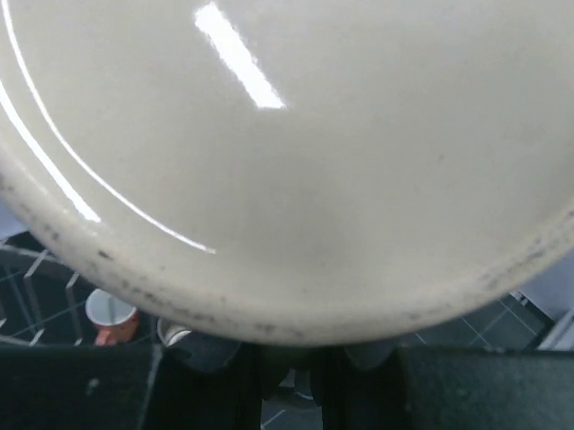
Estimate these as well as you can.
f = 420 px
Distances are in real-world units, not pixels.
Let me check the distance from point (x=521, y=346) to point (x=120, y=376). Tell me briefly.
As the crow flies, point (x=521, y=346) to point (x=120, y=376) is 88.7 cm.

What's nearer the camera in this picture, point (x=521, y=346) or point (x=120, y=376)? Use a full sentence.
Comparing how far point (x=521, y=346) and point (x=120, y=376) are from the camera, the nearer is point (x=120, y=376).

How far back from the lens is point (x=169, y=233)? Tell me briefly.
By my estimate, point (x=169, y=233) is 5.2 cm from the camera.

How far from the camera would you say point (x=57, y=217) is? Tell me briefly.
Point (x=57, y=217) sits 4.9 cm from the camera.

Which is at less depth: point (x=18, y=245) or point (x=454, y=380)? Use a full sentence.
Comparing point (x=18, y=245) with point (x=454, y=380), the nearer to the camera is point (x=454, y=380).

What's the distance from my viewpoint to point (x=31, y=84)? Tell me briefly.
The camera sees point (x=31, y=84) at a depth of 5.5 cm.

